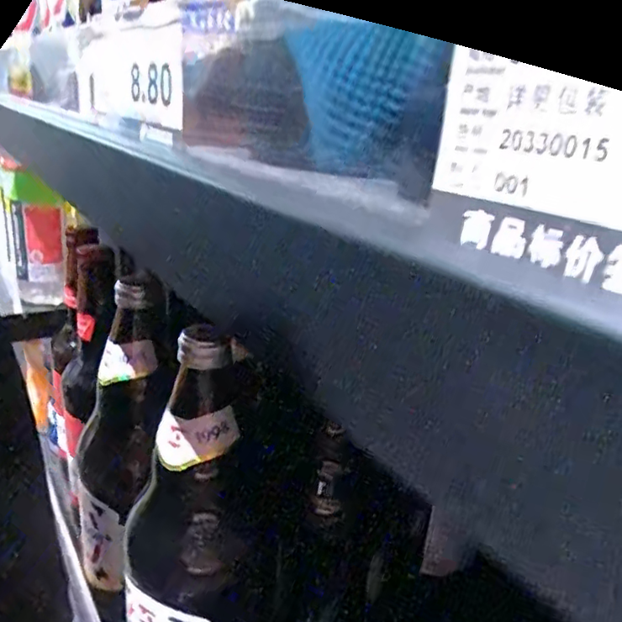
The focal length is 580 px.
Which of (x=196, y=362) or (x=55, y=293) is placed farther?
(x=55, y=293)

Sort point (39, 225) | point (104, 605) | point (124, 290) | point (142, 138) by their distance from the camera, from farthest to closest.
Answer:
point (39, 225) > point (104, 605) > point (124, 290) > point (142, 138)

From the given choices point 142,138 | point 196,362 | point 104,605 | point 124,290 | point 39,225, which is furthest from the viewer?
point 39,225

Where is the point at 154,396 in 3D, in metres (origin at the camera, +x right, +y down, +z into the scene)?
(-0.107, 0.058, 0.393)

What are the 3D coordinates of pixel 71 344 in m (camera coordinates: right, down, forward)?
(-0.225, 0.031, 0.541)

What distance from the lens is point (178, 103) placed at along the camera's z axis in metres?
0.16

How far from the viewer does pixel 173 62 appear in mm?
156

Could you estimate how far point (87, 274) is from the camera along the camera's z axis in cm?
44.9

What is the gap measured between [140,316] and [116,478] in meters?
0.13

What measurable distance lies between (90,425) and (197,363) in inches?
6.00

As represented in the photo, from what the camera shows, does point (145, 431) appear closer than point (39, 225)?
Yes

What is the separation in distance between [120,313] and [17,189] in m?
0.25

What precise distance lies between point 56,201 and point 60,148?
18.3cm

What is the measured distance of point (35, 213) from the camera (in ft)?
1.81

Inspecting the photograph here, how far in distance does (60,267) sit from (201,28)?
0.47 metres

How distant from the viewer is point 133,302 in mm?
378

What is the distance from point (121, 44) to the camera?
0.19 metres

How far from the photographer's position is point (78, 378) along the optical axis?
461 mm

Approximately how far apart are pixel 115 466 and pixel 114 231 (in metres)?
0.17

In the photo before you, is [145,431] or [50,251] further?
[50,251]

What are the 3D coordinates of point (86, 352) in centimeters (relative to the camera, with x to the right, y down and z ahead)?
(-18.2, 3.4, 46.5)

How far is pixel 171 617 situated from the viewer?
31.9 centimetres

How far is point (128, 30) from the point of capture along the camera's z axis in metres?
0.18
